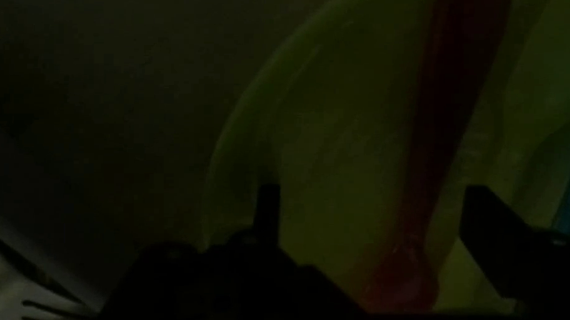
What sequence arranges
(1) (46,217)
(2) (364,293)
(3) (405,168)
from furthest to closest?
(2) (364,293), (3) (405,168), (1) (46,217)

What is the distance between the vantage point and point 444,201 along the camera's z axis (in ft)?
0.56

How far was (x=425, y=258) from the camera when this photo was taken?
0.18 meters

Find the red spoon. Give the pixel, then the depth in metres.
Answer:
[437,140], 0.159 metres

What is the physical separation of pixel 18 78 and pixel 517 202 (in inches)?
6.82

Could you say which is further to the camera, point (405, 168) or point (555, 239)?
point (405, 168)

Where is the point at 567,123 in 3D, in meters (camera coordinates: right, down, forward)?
(0.100, -0.013, 0.162)

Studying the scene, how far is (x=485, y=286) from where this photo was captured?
18.6 cm

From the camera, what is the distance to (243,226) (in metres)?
0.17

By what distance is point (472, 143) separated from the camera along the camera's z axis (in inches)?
6.38

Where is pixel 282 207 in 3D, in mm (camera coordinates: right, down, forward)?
(-1, 17, 167)

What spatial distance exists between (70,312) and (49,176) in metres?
0.04

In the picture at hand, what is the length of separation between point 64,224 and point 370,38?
103 millimetres

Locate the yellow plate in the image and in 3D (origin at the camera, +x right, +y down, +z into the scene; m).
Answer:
(333,140), at (0.017, -0.007, 0.157)

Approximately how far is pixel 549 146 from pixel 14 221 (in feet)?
0.56

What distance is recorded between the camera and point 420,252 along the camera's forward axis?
0.18 meters

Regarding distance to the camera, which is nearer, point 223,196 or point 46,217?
point 46,217

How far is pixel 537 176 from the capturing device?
0.553 feet

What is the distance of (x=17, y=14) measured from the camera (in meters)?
0.12
